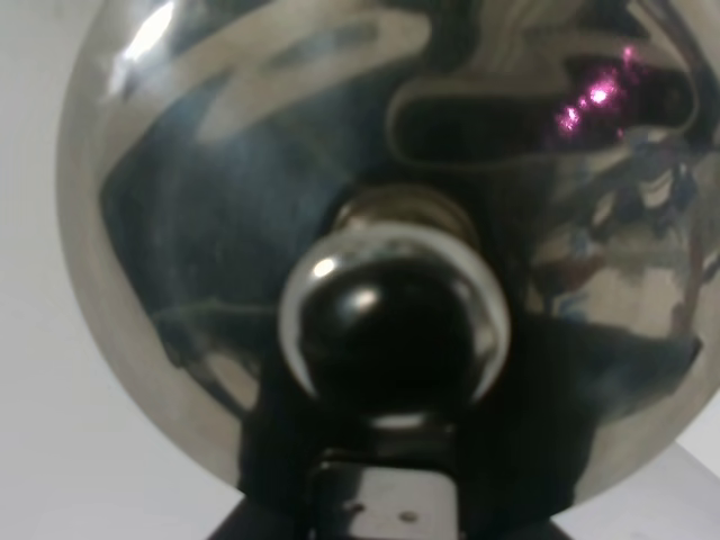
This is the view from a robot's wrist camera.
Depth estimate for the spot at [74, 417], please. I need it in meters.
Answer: 0.394 meters.
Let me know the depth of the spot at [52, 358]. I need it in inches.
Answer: 15.1 inches.
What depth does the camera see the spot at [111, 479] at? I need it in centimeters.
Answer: 39.9 centimeters.
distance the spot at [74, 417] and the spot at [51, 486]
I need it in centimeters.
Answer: 4.1 centimeters.
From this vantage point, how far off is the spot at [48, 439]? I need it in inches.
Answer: 15.4 inches.
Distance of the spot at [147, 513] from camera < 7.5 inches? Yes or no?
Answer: No.
